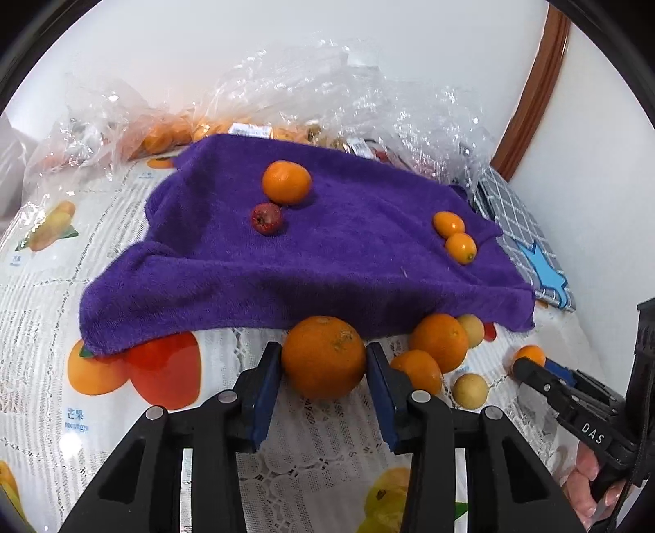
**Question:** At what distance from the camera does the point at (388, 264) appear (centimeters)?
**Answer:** 20.2 cm.

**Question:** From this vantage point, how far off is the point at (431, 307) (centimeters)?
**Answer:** 15.3 cm.

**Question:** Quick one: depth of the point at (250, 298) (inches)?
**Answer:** 4.9 in.

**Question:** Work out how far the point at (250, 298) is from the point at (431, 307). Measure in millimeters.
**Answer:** 111 mm.

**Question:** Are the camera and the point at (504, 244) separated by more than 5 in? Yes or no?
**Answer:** Yes.

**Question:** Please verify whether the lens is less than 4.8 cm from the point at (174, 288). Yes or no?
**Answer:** No.

